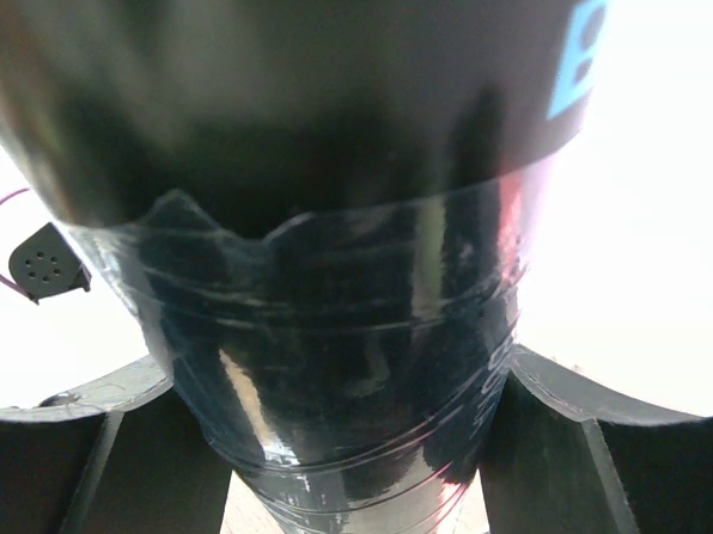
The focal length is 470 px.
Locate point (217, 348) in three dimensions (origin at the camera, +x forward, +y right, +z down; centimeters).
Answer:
(6.4, -1.9, 1.1)

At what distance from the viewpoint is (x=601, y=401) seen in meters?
0.08

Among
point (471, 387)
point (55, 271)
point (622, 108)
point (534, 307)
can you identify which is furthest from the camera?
point (534, 307)

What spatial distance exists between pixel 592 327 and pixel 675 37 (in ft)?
1.62

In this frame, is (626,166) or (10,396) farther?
(10,396)

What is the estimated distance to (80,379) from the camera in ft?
2.87

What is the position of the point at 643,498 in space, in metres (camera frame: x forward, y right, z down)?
(0.055, 0.035, 0.028)

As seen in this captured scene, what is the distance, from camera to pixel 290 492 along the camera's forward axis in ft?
0.30

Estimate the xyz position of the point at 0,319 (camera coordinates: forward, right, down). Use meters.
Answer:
(0.782, -0.591, 0.087)

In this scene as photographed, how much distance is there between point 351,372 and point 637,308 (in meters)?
0.87

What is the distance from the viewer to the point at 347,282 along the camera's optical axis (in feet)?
0.18

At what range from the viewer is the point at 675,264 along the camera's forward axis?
2.369 feet

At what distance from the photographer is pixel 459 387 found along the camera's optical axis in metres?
0.08

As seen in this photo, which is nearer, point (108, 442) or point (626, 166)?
point (108, 442)

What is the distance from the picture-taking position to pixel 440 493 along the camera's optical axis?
3.97 inches

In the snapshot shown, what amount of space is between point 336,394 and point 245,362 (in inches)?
0.54

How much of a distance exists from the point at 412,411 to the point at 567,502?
0.03 metres

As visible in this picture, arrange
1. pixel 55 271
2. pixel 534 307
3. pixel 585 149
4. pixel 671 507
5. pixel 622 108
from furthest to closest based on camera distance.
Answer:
pixel 534 307 → pixel 585 149 → pixel 622 108 → pixel 55 271 → pixel 671 507

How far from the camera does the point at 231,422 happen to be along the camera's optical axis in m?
0.08

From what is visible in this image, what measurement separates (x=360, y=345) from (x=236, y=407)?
1.01 inches

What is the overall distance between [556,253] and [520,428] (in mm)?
885

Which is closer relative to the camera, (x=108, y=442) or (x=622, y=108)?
(x=108, y=442)

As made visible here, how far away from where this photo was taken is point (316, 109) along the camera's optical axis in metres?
0.04
